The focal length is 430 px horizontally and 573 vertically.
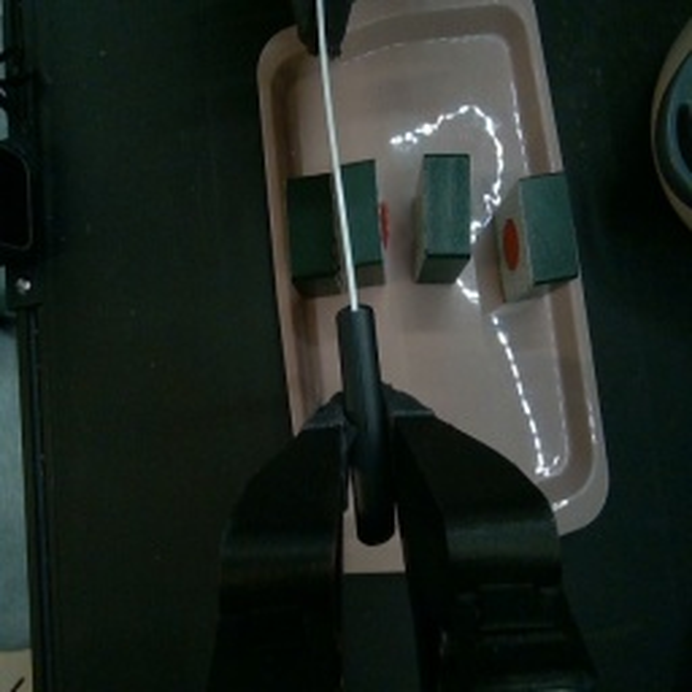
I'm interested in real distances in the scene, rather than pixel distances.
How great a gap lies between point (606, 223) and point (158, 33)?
11.69 inches

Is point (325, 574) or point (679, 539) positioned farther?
point (679, 539)

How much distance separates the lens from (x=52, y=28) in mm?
289

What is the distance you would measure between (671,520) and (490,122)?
19.1cm

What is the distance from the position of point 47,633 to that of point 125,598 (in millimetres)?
48

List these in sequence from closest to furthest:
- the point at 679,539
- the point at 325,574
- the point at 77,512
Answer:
the point at 325,574, the point at 679,539, the point at 77,512

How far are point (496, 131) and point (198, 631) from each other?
276 millimetres

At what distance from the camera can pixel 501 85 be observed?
0.832ft

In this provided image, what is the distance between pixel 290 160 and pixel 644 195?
0.207 meters

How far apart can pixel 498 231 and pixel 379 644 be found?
18.2 centimetres

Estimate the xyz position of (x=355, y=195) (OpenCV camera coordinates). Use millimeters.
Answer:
(5, -55, 208)

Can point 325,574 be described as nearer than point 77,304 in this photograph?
Yes

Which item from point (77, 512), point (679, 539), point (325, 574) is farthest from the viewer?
point (77, 512)

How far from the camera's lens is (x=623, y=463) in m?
0.225

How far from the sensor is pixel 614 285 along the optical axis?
0.236 meters

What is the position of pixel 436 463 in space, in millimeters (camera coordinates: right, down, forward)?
(19, 19, 91)

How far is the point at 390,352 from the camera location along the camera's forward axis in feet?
0.795

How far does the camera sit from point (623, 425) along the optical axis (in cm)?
22.7

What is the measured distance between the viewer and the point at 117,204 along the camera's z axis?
27.0cm

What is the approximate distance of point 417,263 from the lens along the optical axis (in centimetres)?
23.0

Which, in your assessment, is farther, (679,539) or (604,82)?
(604,82)

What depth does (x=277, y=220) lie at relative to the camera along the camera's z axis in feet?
0.807

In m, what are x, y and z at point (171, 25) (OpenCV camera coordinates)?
(-0.116, -0.161, 0.281)
